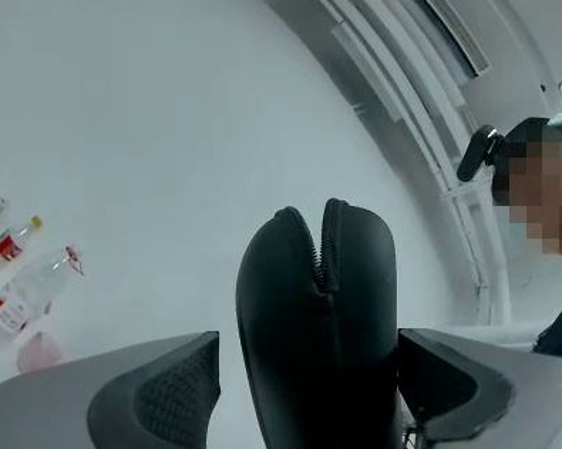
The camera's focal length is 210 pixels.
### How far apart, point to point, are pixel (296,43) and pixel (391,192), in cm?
127.2 centimeters

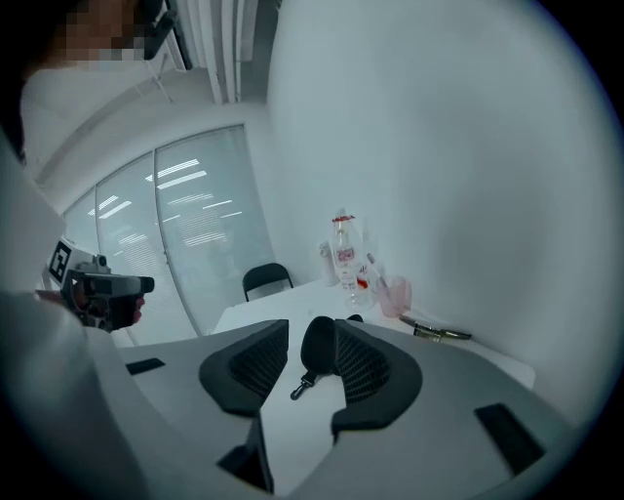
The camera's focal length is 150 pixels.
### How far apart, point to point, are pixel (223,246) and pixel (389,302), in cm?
149.2 centimeters

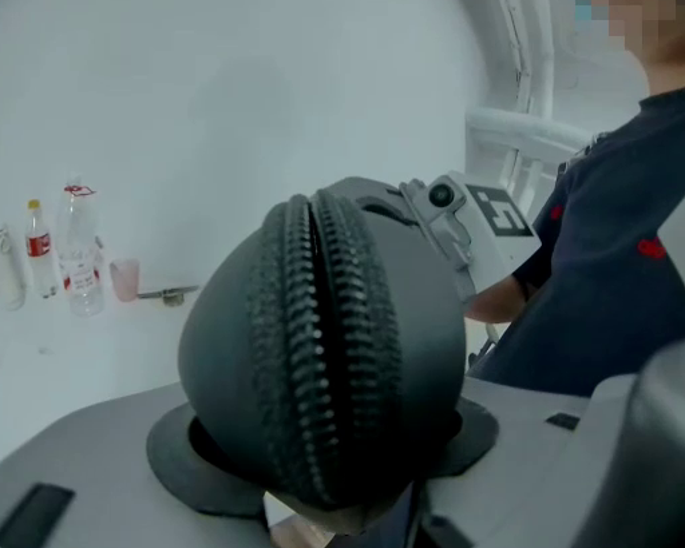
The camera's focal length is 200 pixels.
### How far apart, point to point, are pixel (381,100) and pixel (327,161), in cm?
35.9 centimeters

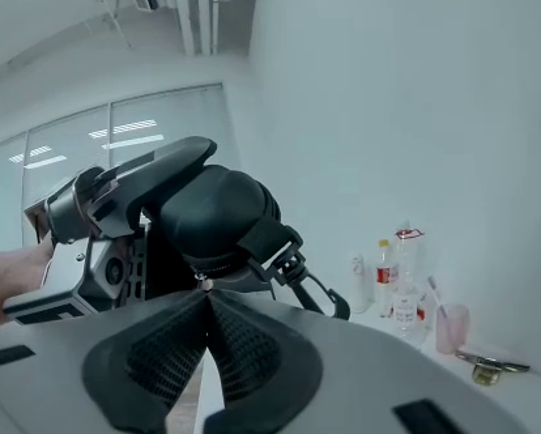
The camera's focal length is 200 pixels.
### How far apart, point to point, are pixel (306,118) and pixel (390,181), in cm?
56.7 centimeters

